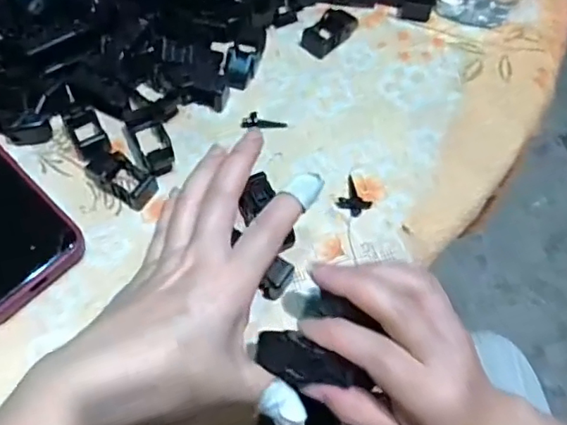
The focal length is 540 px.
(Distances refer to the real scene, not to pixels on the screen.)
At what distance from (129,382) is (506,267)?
1.19 meters

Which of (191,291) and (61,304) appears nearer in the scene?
(191,291)

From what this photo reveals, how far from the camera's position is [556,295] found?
4.039ft

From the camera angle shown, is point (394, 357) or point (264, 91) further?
point (264, 91)

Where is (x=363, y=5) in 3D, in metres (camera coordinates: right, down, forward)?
(0.064, -0.170, 0.448)

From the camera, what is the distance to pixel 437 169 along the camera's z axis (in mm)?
378

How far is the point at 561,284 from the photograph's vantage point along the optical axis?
1.25 metres

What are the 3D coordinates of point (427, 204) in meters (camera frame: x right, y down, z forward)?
(0.092, -0.006, 0.363)

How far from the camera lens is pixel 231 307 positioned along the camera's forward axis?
248 millimetres

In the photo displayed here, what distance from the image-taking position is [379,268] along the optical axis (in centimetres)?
28.7

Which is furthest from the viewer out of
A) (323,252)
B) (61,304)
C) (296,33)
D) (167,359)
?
(296,33)

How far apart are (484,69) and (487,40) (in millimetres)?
35

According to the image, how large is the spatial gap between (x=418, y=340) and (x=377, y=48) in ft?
0.82

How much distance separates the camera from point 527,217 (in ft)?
4.45

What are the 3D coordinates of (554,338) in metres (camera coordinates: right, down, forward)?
(0.560, 0.262, 1.206)

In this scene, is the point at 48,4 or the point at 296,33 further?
the point at 296,33

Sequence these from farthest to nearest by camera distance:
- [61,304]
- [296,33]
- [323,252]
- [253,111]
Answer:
[296,33] → [253,111] → [323,252] → [61,304]

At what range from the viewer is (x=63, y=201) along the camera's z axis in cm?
33.9

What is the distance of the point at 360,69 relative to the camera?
1.373 feet

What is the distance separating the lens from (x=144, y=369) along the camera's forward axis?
22.3 cm

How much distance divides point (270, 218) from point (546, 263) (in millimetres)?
1190

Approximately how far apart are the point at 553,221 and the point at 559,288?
0.19 metres

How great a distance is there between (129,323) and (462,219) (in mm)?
227
